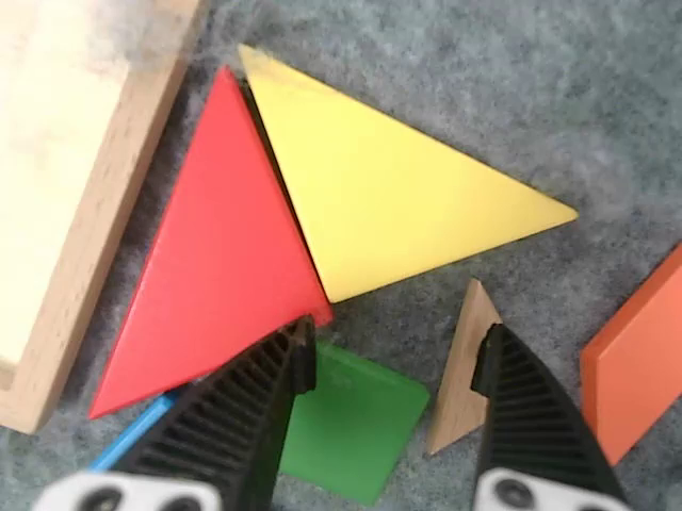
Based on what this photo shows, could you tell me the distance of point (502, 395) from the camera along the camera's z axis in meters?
0.09

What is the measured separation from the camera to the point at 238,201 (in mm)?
121

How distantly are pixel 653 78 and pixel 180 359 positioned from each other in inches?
5.76

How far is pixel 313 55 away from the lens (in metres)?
0.13

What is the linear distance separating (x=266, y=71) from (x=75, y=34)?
49 mm

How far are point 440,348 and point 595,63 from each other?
0.289ft

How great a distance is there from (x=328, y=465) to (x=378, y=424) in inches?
0.68

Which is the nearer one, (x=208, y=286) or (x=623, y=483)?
(x=208, y=286)

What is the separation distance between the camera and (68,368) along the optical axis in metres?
0.13

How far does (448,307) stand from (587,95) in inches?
2.69

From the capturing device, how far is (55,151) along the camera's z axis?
125 millimetres

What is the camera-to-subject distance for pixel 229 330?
124 mm

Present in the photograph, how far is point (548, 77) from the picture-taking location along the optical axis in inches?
5.13

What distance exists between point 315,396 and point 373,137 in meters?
0.07

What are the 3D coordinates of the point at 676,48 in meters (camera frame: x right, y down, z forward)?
(0.093, -0.055, 0.131)

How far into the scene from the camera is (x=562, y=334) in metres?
0.14

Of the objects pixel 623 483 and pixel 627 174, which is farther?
pixel 623 483

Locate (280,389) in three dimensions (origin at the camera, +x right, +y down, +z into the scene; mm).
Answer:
(-11, 28, 99)

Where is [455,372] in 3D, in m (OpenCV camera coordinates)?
(0.032, 0.033, 0.129)

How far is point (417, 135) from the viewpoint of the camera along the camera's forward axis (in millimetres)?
122
